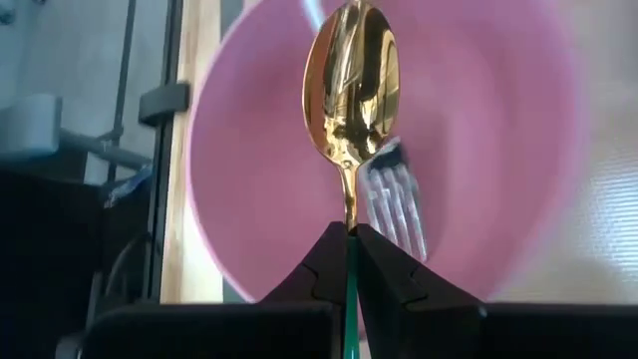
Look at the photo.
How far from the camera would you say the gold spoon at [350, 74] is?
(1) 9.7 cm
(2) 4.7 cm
1

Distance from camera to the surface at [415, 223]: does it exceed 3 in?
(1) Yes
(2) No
1

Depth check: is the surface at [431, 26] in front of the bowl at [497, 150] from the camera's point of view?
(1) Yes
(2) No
2

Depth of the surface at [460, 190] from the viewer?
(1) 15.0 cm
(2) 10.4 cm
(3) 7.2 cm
1

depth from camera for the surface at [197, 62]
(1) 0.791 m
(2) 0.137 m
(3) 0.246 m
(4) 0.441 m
3

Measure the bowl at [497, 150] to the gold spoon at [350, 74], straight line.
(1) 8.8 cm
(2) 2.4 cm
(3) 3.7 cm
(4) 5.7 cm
1

